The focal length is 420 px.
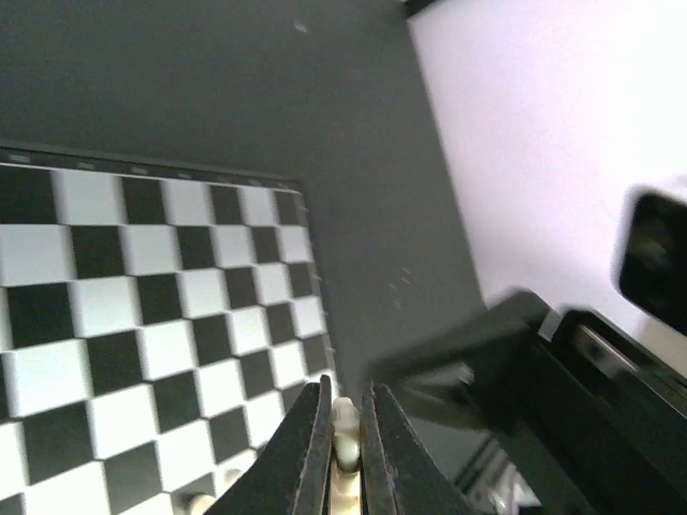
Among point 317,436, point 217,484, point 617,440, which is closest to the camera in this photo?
point 317,436

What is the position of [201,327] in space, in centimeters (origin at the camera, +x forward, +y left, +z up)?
(28.0, 9.6, -4.5)

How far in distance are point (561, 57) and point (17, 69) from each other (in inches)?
26.73

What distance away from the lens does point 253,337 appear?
31.0 cm

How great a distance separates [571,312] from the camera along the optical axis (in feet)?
0.569

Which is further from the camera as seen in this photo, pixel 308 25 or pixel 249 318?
pixel 308 25

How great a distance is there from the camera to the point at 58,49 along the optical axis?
263 mm

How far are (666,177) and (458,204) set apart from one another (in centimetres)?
28.4

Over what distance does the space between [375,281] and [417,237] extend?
0.128 m

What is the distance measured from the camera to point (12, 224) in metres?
0.212

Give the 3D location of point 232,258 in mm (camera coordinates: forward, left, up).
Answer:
(311, 83, 2)

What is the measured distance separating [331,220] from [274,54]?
0.178 meters

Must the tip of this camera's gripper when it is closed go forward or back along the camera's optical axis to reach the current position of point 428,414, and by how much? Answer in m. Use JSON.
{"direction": "forward", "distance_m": 0.068}

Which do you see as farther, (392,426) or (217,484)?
(217,484)

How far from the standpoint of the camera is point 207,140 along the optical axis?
1.106 feet

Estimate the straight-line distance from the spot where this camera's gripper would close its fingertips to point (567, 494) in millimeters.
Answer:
110

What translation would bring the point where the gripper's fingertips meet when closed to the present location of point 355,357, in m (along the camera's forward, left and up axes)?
(0.321, -0.010, -0.063)

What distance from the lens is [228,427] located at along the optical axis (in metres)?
0.278

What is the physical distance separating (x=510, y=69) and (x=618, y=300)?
402mm

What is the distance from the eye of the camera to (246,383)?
296mm

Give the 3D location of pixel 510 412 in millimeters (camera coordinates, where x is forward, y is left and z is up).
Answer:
(182, -72, -66)

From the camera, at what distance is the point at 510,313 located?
0.163 m

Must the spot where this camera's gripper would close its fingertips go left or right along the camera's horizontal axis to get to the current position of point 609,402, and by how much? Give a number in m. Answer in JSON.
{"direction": "right", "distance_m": 0.089}

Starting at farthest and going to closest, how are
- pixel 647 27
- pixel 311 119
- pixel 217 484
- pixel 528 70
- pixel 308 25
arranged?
pixel 528 70
pixel 647 27
pixel 308 25
pixel 311 119
pixel 217 484

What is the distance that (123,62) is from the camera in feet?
0.970

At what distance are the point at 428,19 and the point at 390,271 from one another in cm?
52.6
